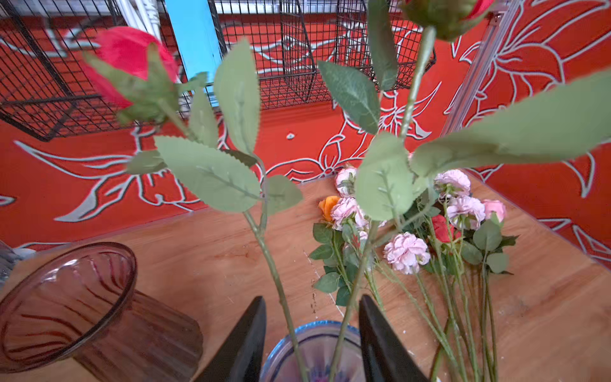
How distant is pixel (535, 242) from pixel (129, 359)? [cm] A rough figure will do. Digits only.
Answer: 75
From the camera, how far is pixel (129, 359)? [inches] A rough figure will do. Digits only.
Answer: 9
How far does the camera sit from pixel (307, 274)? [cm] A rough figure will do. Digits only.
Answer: 42
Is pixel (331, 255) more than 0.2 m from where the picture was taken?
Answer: Yes.
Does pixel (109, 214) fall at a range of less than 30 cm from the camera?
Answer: No.
